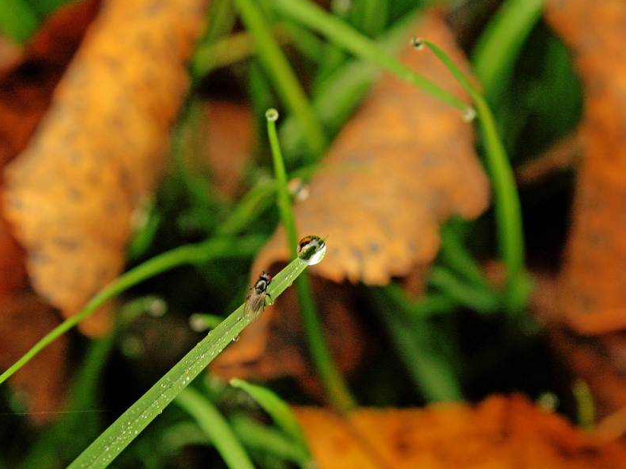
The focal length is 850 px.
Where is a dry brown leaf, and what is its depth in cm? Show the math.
Pixel: (371, 214)
Edge pixels: (265, 377), (463, 61)
Size in the image = sqrt((463 - 265)^2 + (377 - 61)^2) = 373 px
True size ≈ 3.3 cm
Distance = focal length * true size / size in the image = 850 * 3.3 / 373 = 7.5 cm
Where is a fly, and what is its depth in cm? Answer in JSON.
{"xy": [257, 297], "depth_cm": 6.2}
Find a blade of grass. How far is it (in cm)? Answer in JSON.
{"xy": [115, 289], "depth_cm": 7.2}
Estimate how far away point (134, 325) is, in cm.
8.7
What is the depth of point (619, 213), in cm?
7.6
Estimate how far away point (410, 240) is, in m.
0.070
